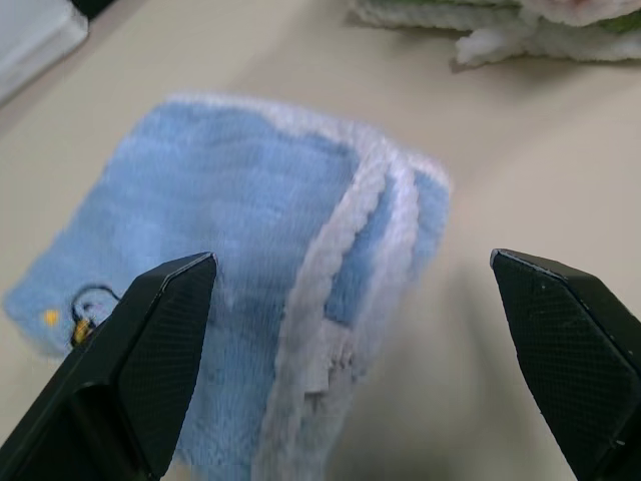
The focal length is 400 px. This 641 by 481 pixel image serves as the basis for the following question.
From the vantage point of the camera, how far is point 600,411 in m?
0.06

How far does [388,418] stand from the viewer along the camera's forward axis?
0.336 ft

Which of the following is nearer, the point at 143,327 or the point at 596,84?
the point at 143,327

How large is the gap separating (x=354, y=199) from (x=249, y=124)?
5.5cm

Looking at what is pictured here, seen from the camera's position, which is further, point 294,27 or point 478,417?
point 294,27

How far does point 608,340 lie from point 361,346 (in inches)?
2.07

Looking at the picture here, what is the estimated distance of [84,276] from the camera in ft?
0.41

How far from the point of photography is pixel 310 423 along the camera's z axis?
0.09 m

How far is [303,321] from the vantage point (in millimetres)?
94

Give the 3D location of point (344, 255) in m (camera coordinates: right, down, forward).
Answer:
(0.007, 0.004, 0.094)

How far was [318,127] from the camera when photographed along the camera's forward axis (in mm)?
122

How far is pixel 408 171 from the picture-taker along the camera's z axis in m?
0.10

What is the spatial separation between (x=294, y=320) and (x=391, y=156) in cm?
4.9

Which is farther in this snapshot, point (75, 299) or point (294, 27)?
point (294, 27)

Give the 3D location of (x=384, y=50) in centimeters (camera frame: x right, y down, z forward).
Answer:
(3.5, -9.8, 20.6)

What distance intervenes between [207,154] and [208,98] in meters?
0.03

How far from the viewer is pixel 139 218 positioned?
0.430 feet

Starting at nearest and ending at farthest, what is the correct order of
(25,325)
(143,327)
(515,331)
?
1. (143,327)
2. (515,331)
3. (25,325)

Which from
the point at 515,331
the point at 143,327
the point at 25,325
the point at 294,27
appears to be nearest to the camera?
the point at 143,327

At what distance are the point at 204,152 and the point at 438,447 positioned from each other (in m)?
0.11

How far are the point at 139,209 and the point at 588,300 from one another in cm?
12.7

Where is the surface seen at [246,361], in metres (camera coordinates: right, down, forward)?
(-0.016, 0.029, 0.094)

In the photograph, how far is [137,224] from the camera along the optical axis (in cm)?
13.0
